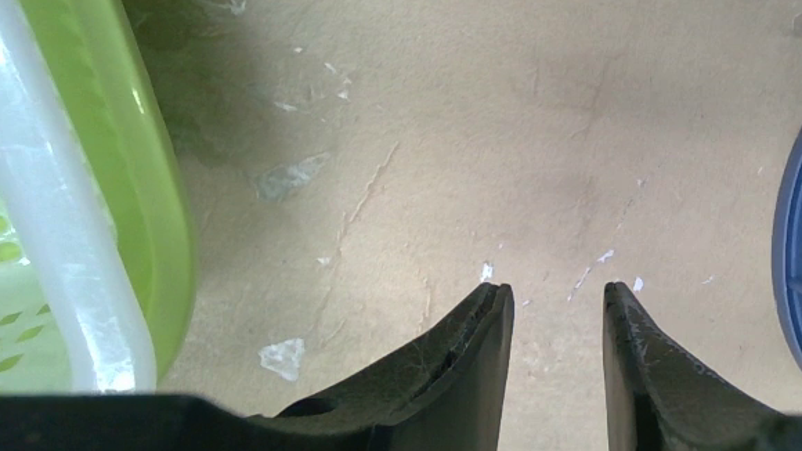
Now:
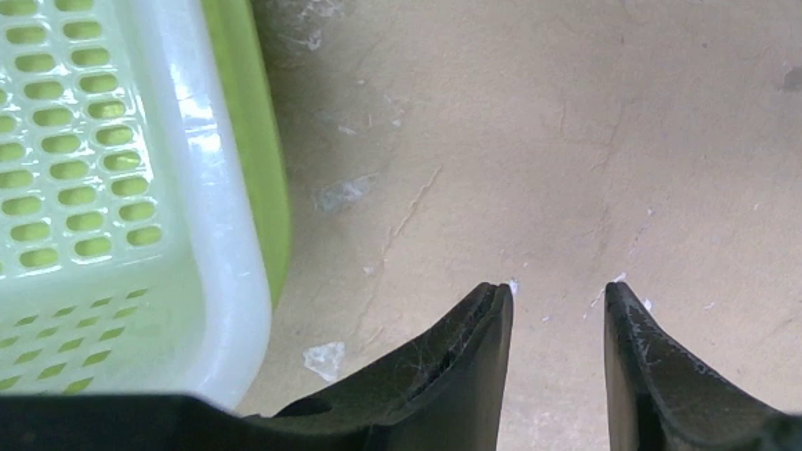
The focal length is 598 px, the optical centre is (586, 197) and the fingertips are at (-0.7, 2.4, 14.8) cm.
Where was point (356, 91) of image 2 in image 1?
[292, 61]
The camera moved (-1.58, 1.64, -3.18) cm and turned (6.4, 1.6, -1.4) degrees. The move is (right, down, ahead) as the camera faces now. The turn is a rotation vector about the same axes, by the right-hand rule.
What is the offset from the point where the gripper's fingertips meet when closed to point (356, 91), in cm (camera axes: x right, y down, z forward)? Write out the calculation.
Same point in image 1: (292, 61)
Lens distortion: small
With the camera's turn undone = (292, 61) rotated by (-6.4, -1.6, 1.4) degrees = (280, 121)
Parallax in x = 280 − 356 = -76 px
Pixels from centre = 280 − 586 = -306 px
Depth = (focal length × move right − pixels from centre × move ahead) / parallax = (598 × (-1.58) − (-306) × (-3.18)) / (-76) = (-944.84 − 973.08) / (-76) = -1917.92 / (-76) = 25.2 cm
Right of the camera = (x − centre x) × depth / focal length = (356 − 586) × 25.2 / 598 = -9.7 cm
Down from the camera = (y − centre y) × depth / focal length = (91 − 197) × 25.2 / 598 = -4.5 cm
From the fingertips = (right, down, depth) − fingertips = (-9.7, -4.5, 25.2) − (-0.7, 2.4, 14.8) = (-9.0, -6.9, 10.4) cm
Would closing now pinch that exact spot? no
